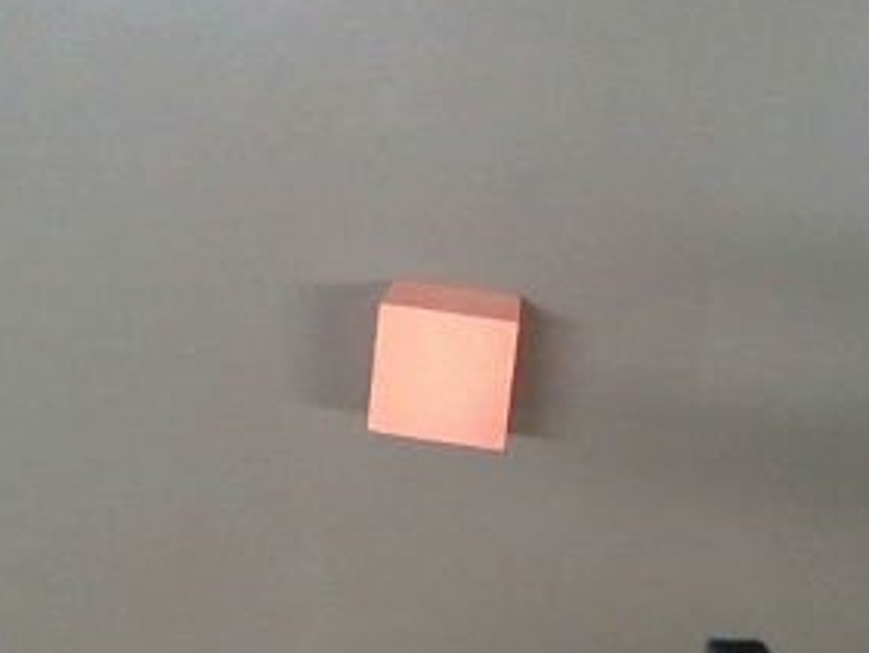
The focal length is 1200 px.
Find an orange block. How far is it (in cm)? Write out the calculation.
Position in the image: (449, 341)
Edge pixels: (376, 355), (511, 372)
Size in pixels = √((511 − 376)² + (372 − 355)²) = 136 px
True size ≈ 6.0 cm
Distance from the camera = focal length × true size / size in pixels = 1200 × 6.0 / 136 = 52.9 cm
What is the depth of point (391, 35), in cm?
56.7
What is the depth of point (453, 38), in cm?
56.5
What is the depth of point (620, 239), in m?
0.57
